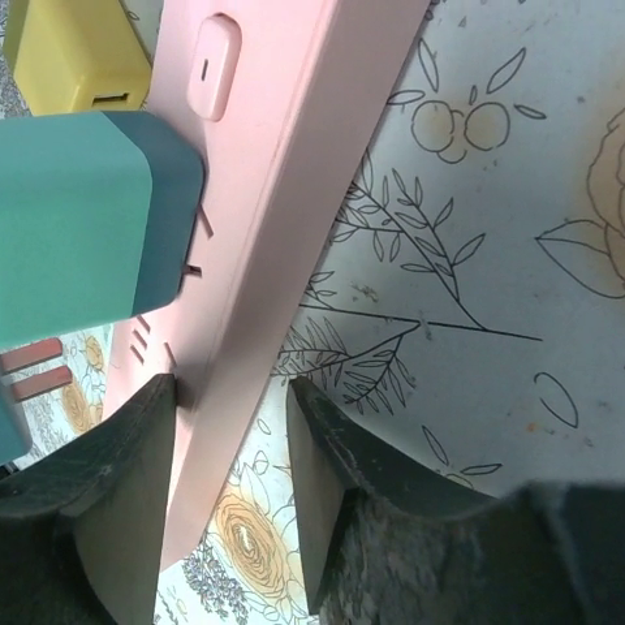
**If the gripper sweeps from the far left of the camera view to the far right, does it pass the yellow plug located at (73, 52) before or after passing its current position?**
before

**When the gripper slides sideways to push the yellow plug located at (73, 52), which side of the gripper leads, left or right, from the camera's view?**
left

